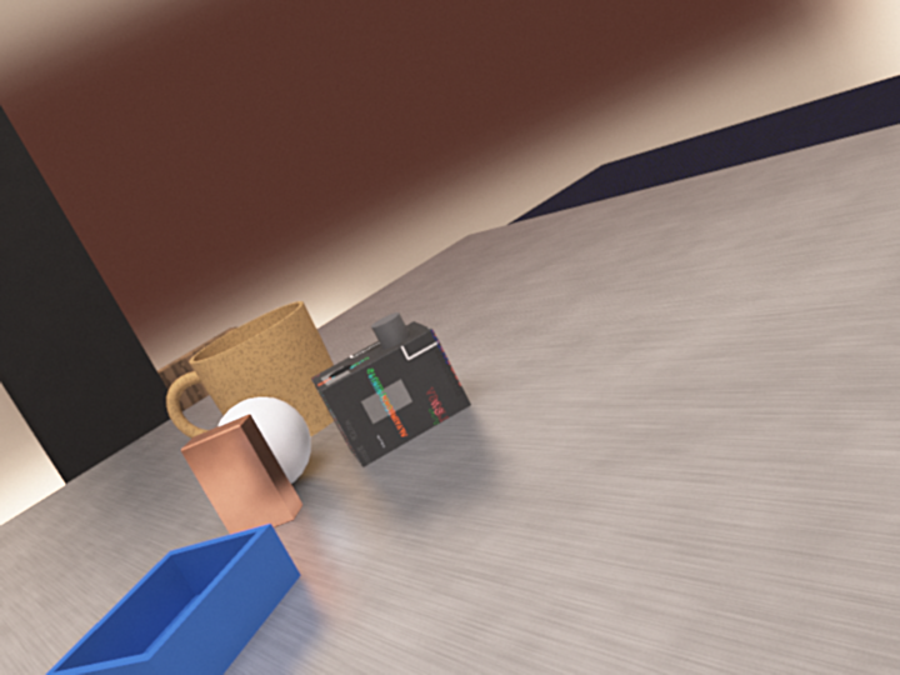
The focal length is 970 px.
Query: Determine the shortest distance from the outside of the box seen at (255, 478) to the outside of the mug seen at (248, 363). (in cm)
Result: 12.2 centimeters
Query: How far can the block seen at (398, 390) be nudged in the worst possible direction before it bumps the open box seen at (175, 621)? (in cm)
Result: 11.6 centimeters
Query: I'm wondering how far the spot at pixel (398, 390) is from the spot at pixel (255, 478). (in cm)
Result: 10.1 centimeters
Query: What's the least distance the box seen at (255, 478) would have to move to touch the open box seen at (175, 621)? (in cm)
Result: 6.0 centimeters
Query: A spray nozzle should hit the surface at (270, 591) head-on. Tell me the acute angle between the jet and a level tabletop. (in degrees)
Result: 0°
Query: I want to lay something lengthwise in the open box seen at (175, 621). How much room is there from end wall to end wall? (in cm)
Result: 8.9 centimeters
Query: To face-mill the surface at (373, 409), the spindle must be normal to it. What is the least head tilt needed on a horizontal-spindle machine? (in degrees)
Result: 0°
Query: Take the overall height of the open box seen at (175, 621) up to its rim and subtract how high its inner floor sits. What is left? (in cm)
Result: 2.6 centimeters
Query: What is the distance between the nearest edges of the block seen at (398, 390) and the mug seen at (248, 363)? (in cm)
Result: 7.8 centimeters
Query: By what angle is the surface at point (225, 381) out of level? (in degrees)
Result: 88°
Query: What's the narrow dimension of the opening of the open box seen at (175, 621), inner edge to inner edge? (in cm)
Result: 6.2 centimeters
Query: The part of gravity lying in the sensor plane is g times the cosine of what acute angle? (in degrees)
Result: 13°
